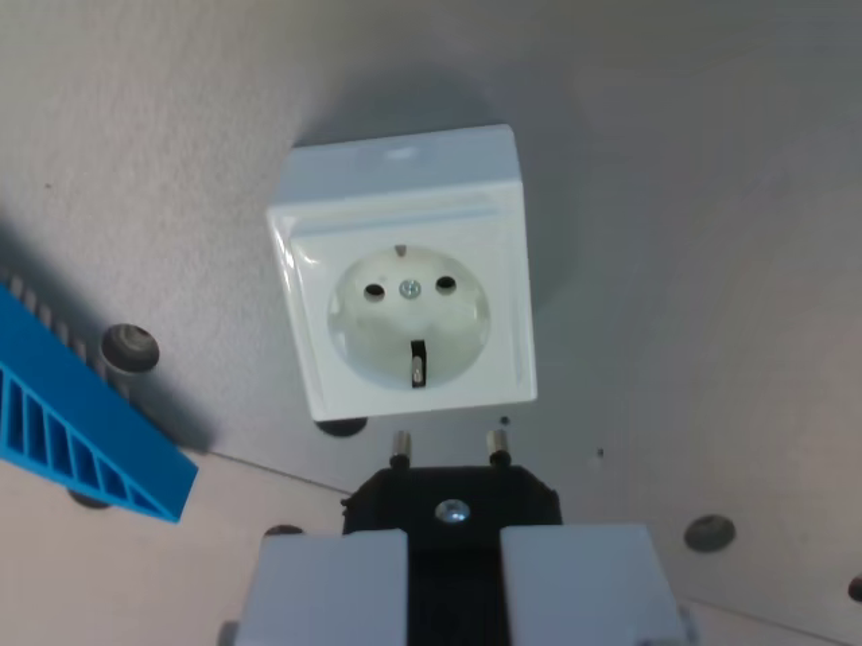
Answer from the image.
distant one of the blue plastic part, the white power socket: the blue plastic part
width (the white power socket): 5.8 centimeters
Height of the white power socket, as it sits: 5.0 centimeters
